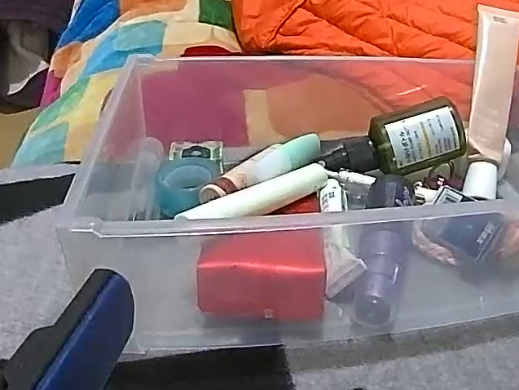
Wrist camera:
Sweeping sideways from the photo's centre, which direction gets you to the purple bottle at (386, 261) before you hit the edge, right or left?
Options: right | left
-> right
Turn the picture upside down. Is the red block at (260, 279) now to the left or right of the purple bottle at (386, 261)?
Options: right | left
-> right
